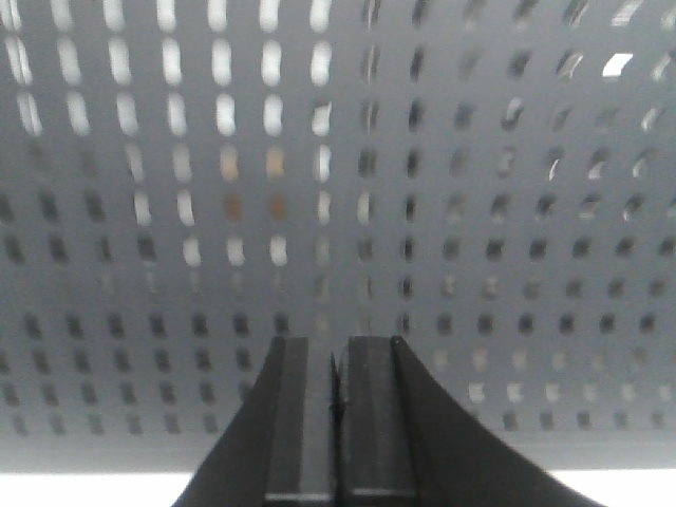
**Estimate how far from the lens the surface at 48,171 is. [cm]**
16.7 centimeters.

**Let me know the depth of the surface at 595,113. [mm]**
160 millimeters.

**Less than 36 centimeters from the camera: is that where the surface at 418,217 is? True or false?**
True.

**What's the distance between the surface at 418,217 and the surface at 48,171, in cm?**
12.0 centimeters.

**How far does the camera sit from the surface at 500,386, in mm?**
199 millimeters.

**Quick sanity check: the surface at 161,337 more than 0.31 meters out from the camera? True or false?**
False.

